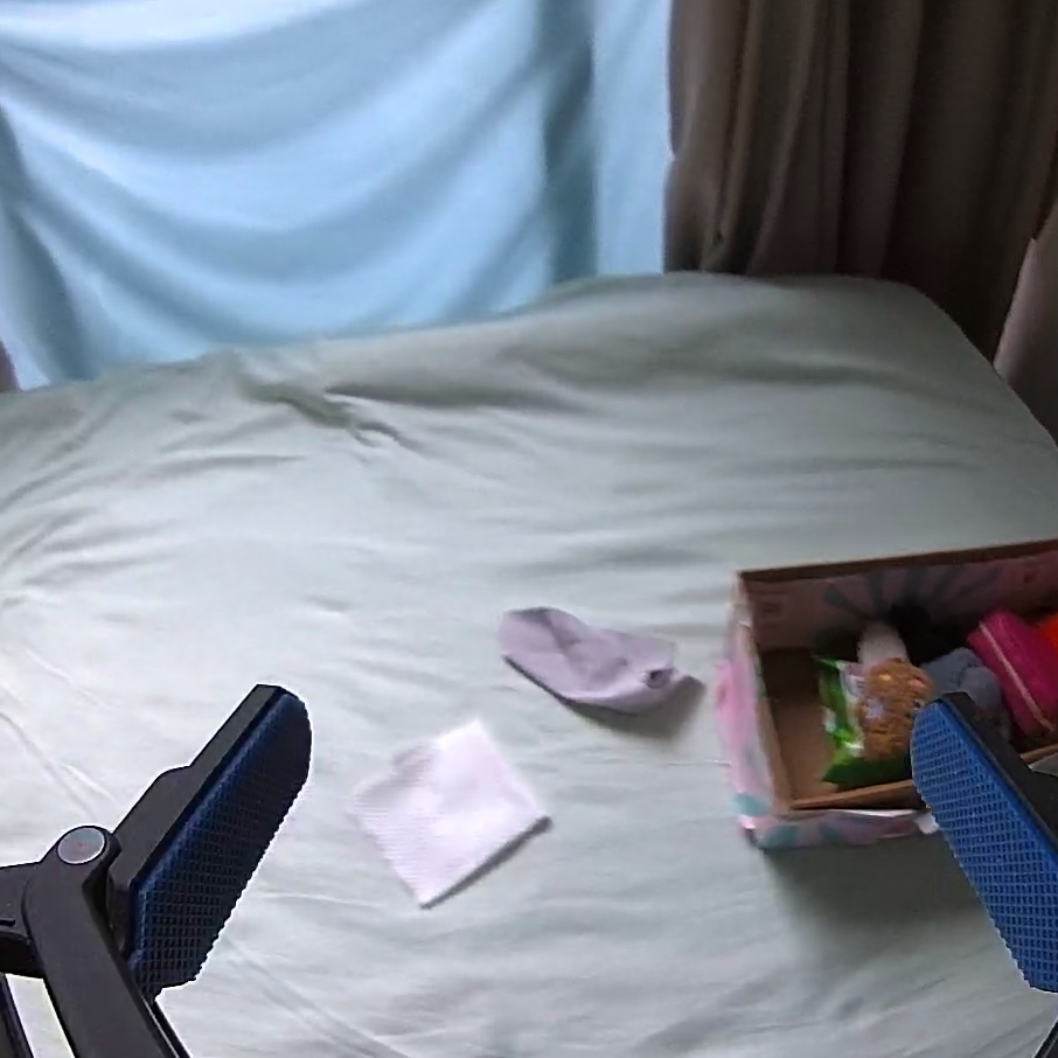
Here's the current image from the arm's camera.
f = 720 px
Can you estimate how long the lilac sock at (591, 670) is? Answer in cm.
Around 14.9 cm long.

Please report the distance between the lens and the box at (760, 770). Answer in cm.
The camera is 41.3 cm from the box at (760, 770).

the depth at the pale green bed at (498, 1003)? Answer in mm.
The depth is 369 mm.

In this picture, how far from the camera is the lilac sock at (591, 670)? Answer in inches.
Around 21.4 in.

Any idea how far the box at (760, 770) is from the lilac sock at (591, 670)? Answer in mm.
172 mm or so.

